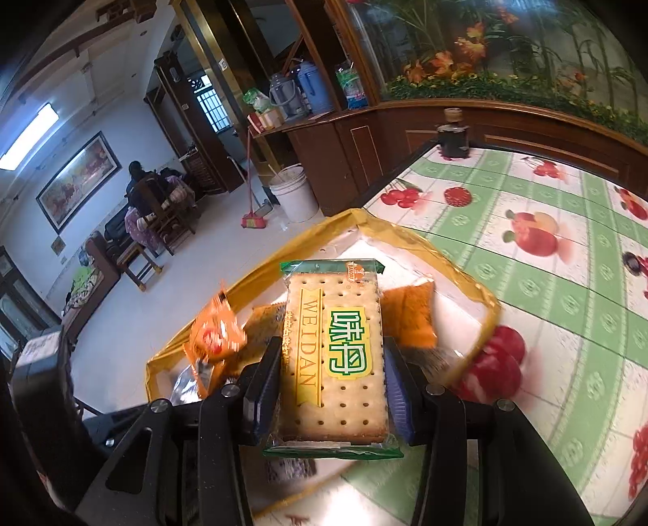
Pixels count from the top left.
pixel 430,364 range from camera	144 millimetres
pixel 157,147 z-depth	3262 millimetres
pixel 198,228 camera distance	2769 millimetres
